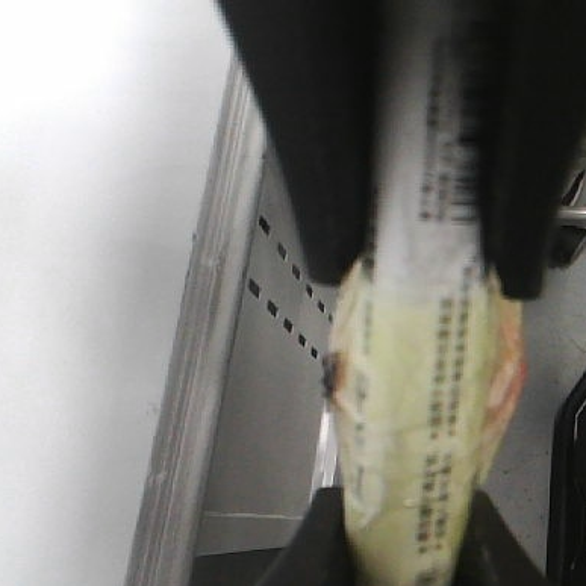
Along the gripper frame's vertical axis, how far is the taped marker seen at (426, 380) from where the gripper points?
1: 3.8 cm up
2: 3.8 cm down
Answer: 1
